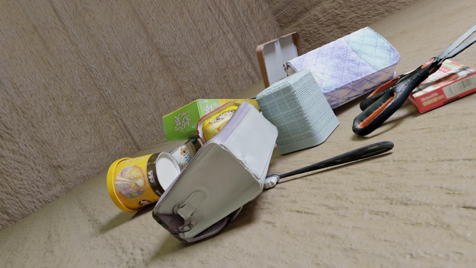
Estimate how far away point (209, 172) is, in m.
0.44
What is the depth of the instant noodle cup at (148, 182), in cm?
72.2
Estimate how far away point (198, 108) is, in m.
0.85
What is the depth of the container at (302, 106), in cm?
57.8
